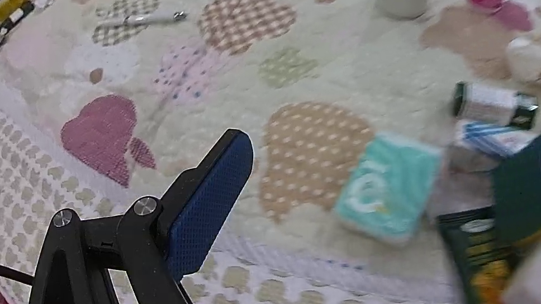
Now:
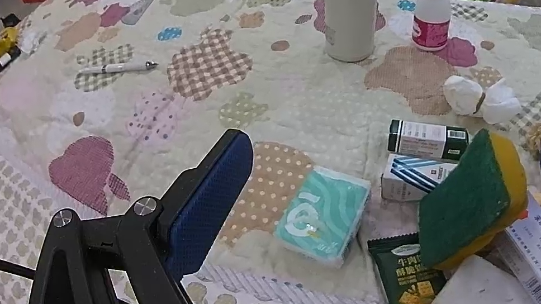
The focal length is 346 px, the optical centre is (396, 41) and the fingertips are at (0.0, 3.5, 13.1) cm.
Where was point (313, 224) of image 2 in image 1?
[381, 198]
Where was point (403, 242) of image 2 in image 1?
[475, 217]
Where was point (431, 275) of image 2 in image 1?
[504, 254]
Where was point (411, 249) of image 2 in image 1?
[483, 225]
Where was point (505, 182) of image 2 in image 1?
out of view
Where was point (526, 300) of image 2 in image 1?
out of view
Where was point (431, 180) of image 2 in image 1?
[504, 149]
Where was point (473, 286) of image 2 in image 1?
out of view
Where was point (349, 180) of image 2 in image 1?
[418, 148]
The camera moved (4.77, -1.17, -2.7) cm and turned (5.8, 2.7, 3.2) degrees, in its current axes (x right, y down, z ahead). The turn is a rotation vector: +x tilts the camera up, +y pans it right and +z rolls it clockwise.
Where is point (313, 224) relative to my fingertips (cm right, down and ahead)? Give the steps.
Same point in image 1: (381, 198)
Lens distortion: too large to triangulate
Estimated depth ≈ 22.4 cm
Right of the camera ≈ -6.1 cm
Down from the camera ≈ 13.5 cm
From the fingertips = (right, down, depth) - fingertips = (-6.1, 13.5, 22.4) - (0.0, 3.5, 13.1) = (-6.1, 10.0, 9.3) cm
Between the fingers? no
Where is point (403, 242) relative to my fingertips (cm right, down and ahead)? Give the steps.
Same point in image 1: (475, 217)
Lens distortion: too large to triangulate
Estimated depth ≈ 23.2 cm
Right of the camera ≈ 0.5 cm
Down from the camera ≈ 15.4 cm
From the fingertips = (right, down, depth) - fingertips = (0.5, 15.4, 23.2) - (0.0, 3.5, 13.1) = (0.5, 11.9, 10.1) cm
Between the fingers? no
